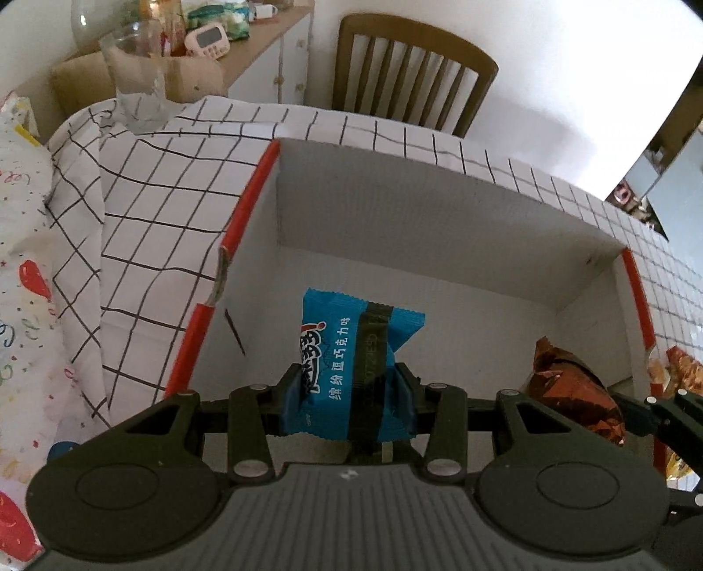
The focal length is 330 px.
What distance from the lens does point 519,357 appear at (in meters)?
0.24

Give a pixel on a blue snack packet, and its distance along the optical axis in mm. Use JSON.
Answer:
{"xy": [351, 351], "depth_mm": 130}

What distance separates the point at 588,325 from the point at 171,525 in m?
0.29

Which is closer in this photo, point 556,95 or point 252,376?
point 252,376

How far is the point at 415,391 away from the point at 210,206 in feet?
0.81

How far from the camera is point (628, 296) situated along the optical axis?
17.6 cm

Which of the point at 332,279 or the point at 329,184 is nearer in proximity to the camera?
the point at 329,184

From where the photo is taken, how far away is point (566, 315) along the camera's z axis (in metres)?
0.25

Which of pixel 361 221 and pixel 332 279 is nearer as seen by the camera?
pixel 361 221

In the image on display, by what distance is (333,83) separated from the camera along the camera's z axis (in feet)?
2.78

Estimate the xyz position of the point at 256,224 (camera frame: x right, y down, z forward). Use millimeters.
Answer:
(-48, -36, 166)

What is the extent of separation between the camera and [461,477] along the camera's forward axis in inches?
2.16

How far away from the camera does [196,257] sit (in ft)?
0.80

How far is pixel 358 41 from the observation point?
0.71 m

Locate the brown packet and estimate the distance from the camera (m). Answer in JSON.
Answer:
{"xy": [566, 387], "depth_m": 0.116}

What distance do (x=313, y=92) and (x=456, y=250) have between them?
0.90m

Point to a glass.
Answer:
(136, 75)

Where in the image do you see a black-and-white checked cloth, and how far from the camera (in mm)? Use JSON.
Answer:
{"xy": [153, 219], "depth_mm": 254}

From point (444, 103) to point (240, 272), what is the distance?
2.910ft

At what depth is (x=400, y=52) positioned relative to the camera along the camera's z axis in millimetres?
729

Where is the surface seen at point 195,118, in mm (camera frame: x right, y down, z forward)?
(-184, -211, 327)
